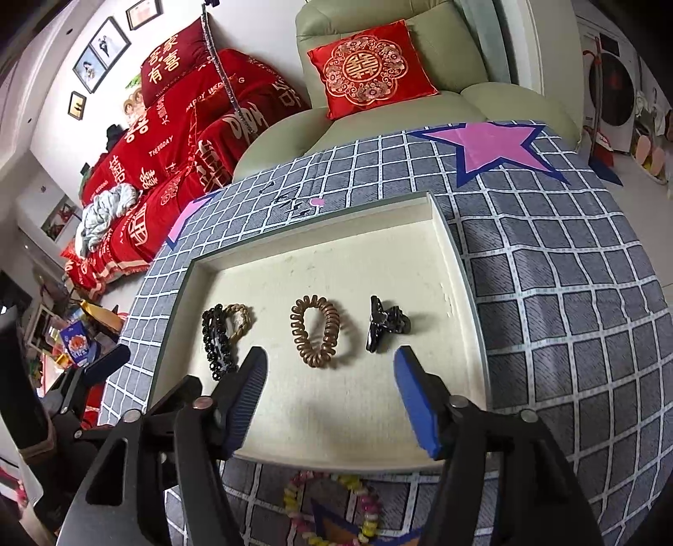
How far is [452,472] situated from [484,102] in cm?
83.6

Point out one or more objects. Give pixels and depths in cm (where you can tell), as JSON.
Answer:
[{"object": "tabletop", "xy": [559, 294]}, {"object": "shallow cream tray", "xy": [456, 269], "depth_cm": 17.0}, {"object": "bronze spiral hair tie", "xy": [315, 332]}]

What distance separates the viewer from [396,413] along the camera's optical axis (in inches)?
6.12

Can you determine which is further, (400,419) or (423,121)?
(423,121)

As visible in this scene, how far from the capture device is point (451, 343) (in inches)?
6.56

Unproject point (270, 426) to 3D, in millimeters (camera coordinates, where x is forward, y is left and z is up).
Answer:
(181, 47, -111)

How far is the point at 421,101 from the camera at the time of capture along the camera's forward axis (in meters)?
0.631

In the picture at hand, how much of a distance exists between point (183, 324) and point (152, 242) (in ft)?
4.288

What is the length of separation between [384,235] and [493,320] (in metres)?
0.129

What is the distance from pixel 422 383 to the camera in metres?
0.081

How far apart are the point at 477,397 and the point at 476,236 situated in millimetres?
143

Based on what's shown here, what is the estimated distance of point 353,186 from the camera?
310mm

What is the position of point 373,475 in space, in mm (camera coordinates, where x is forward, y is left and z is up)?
(137, -29, -125)

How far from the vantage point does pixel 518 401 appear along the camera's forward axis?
125 millimetres

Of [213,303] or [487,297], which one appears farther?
[213,303]

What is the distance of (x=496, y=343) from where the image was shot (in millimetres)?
153

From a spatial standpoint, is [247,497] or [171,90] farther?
[171,90]

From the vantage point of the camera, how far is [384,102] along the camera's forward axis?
27.50 inches
